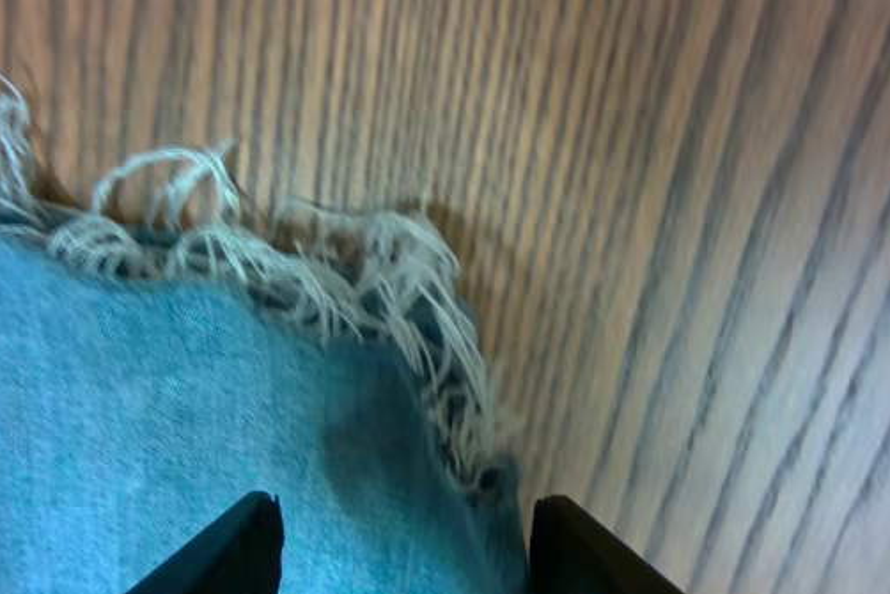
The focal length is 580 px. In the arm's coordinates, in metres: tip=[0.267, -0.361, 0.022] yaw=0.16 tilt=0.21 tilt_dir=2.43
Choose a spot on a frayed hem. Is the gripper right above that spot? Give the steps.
Frayed hem: at (344, 270)
Going straight down, the gripper lands at: (419, 458)
Error right in the image ≈ -0.015 m
Error up in the image ≈ 0.037 m
Image right, in the arm's axes = (cos(yaw), sin(yaw)) = (cos(0.16), sin(0.16)) = (0.987, 0.159)
Image up, in the arm's axes = (-sin(yaw), cos(yaw)) = (-0.159, 0.987)
Move = error right × image right + error up × image up = -0.015 × (0.987, 0.159) + 0.037 × (-0.159, 0.987) = (-0.021, 0.034) m
Target = tip + move = (0.267, -0.361) + (-0.021, 0.034) = (0.246, -0.327) m
Length of the move = √((-0.021)² + 0.034²) = 0.040 m
Lined up (within 0.02 m)? 0.040 ≥ 0.02, so no
